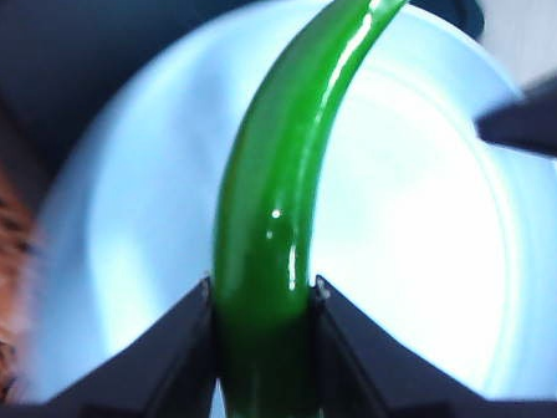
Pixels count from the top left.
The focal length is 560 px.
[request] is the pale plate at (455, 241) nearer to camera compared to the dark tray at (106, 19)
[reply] yep
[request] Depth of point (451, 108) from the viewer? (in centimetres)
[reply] I'd say 24.4 centimetres.
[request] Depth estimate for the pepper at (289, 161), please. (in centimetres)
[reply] Looks like 11.5 centimetres.
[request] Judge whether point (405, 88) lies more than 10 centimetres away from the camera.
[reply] yep
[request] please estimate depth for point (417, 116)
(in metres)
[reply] Point (417, 116) sits about 0.240 metres away.
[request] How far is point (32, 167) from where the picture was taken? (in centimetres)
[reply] About 26.7 centimetres from the camera.
